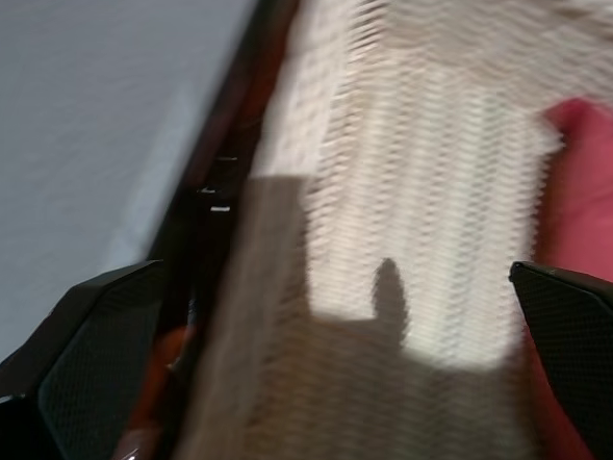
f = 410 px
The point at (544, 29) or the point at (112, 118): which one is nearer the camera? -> the point at (544, 29)
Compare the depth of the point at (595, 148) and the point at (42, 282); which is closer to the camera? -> the point at (595, 148)
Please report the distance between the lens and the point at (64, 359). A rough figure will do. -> 7 centimeters
